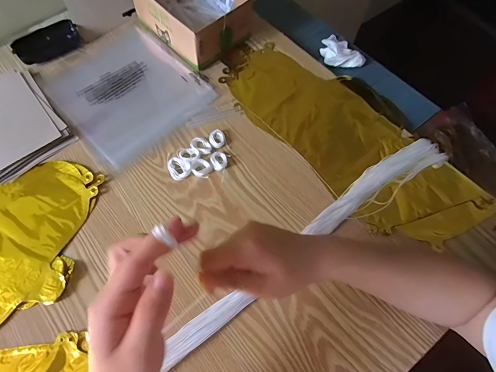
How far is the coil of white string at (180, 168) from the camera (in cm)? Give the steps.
Edge pixels: (167, 168), (190, 168)
True size ≈ 3.3 cm
Apparent size = 190 - 167 = 23 px
Focal length ≈ 310 px
Depth = focal length · true size / apparent size = 310 · 3.3 / 23 = 44.5 cm
